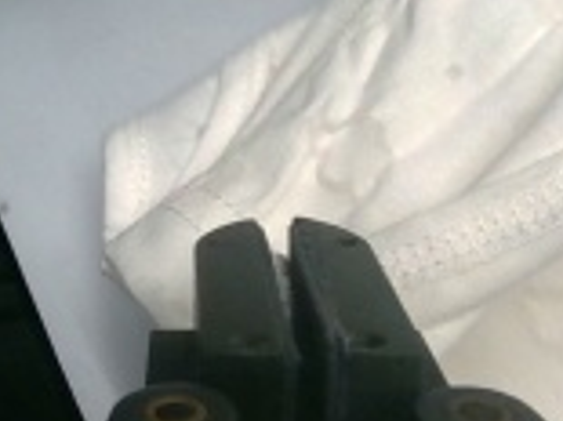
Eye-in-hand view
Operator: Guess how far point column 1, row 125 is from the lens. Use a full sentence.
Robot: In camera coordinates, point column 1, row 125 has a depth of 8.0 in.
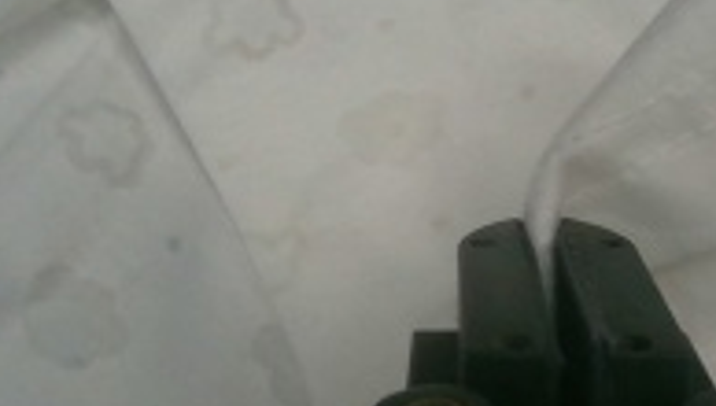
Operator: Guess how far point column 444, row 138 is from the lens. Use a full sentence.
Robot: In camera coordinates, point column 444, row 138 has a depth of 5.4 in.
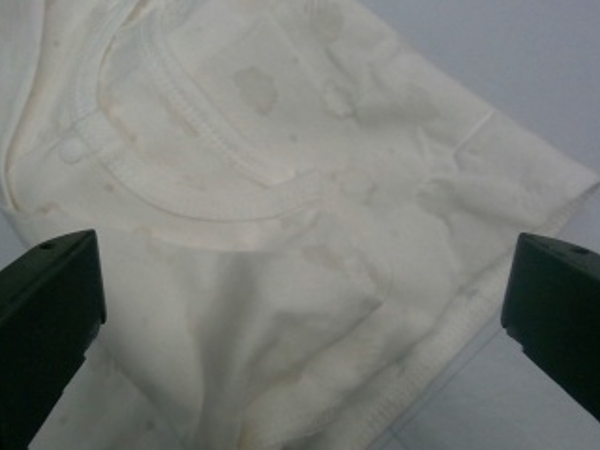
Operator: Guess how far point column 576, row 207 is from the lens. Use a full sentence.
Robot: In camera coordinates, point column 576, row 207 has a depth of 6.4 in.
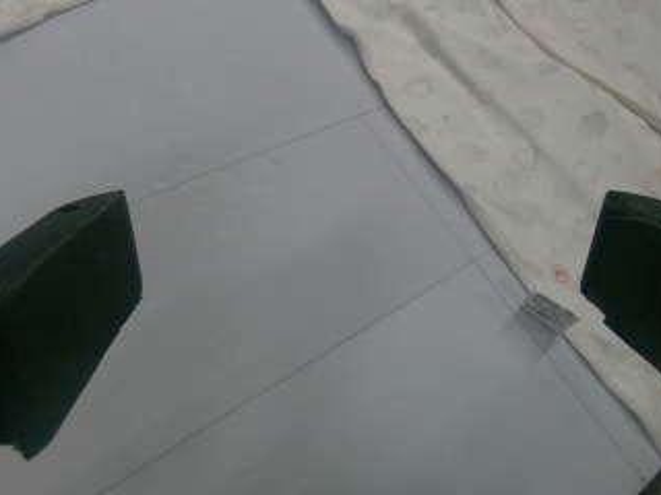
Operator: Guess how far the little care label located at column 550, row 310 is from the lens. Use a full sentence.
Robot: In camera coordinates, the little care label located at column 550, row 310 has a depth of 7.1 in.
